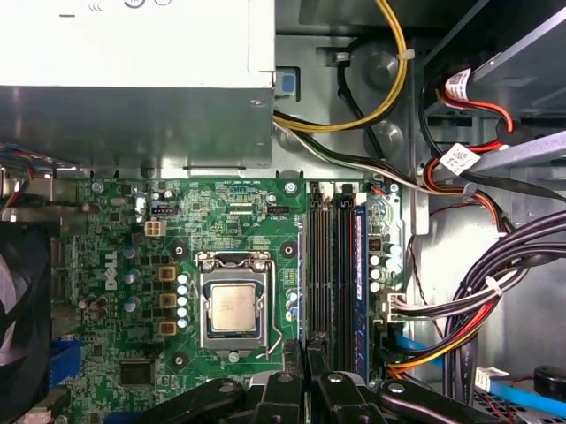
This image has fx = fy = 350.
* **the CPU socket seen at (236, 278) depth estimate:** 23.6 cm
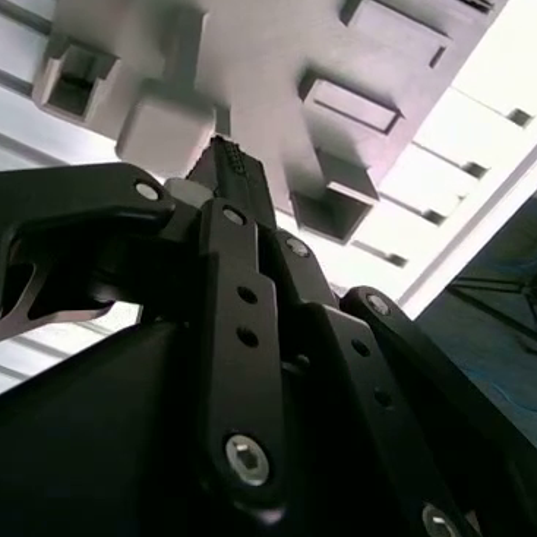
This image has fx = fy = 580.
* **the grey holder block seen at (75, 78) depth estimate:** 32.1 cm
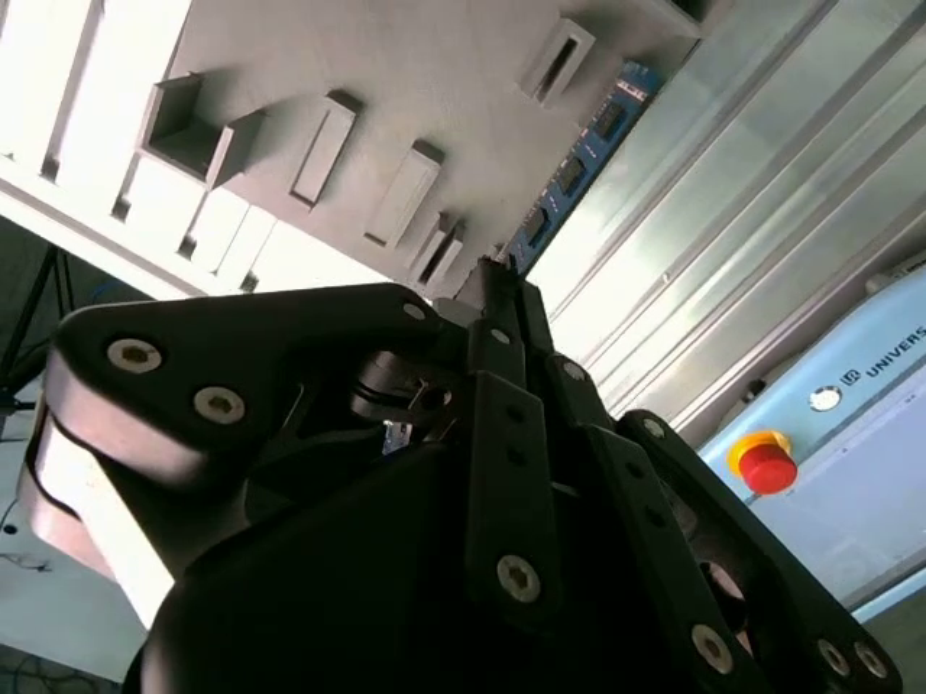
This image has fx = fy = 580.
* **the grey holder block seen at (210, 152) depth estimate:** 27.9 cm
